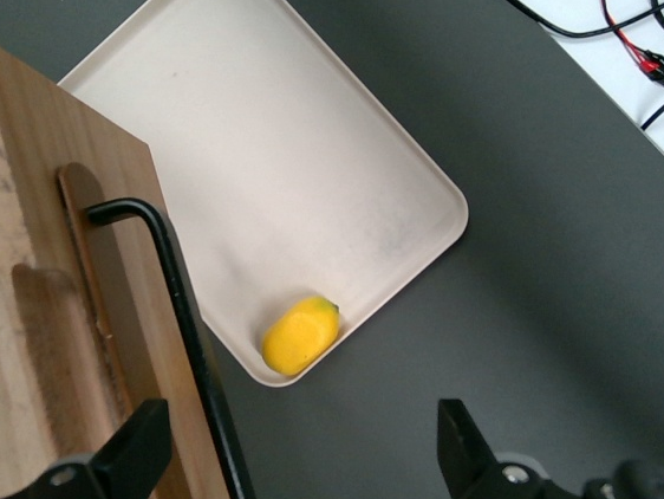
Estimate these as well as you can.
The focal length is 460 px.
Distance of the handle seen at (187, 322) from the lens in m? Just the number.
0.184
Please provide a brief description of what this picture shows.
The picture shows a light-coloured tray holding a yellow, fruit-like object on a dark grey surface, with a wooden item bearing a black handle on the left, black gripper parts at the bottom edge and some cables in the upper right corner.
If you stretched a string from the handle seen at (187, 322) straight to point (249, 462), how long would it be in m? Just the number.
0.328
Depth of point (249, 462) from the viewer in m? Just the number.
0.454
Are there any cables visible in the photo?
Yes, there are.
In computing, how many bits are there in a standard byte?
Eight bits.
